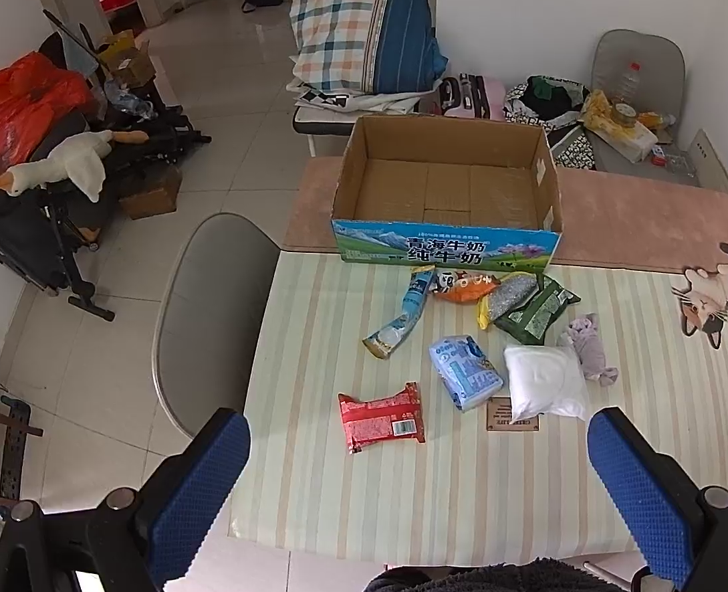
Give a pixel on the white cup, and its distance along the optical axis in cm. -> No white cup in view, so I can't say.
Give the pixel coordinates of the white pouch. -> (545, 382)
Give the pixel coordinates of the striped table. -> (716, 437)
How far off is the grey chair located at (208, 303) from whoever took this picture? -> About 56.9 cm.
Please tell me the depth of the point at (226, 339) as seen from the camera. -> About 58.7 cm.
